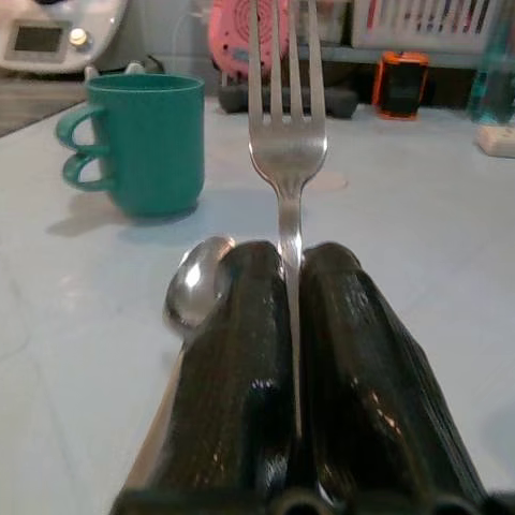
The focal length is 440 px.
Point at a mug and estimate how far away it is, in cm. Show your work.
Pixel: (147, 117)
Edges: (64, 145), (203, 145)
Size in pixels = 203 - 64 = 139 px
Real size: about 9.2 cm
Depth = focal length * real size / size in pixels = 440 * 9.2 / 139 = 29.1 cm
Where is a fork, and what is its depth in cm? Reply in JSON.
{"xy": [288, 149], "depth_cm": 12.0}
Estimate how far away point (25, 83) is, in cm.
78.4
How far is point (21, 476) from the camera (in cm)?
14.9
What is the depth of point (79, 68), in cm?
79.7
